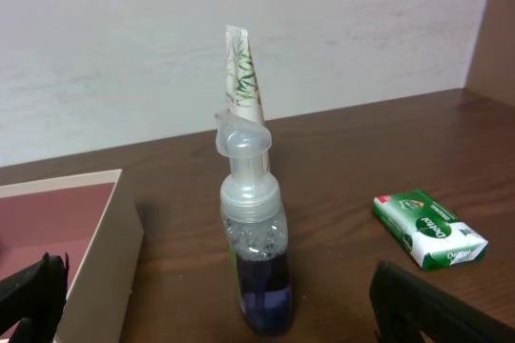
Query: Range to the green soap box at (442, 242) in meters? Return JSON.
Result: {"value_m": 0.272}
Query: To center the gripper on the green soap box, go left or right? Return JSON.
Result: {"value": "right"}
